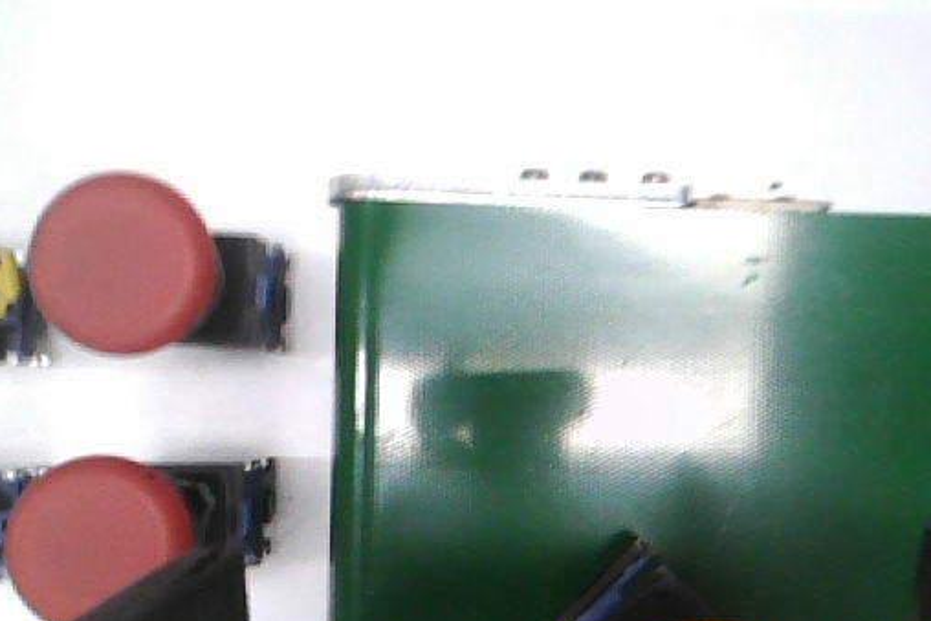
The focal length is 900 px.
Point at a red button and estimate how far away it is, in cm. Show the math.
Location: (96, 522)
Opposite edges: (11, 576), (167, 480)
Size in pixels = √((167 − 11)² + (576 − 480)²) = 183 px
Real size ≈ 3.7 cm
Distance = focal length × real size ÷ size in pixels = 900 × 3.7 ÷ 183 = 18.2 cm
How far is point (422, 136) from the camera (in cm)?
26.6
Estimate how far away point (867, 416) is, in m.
0.20
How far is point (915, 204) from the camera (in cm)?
27.4
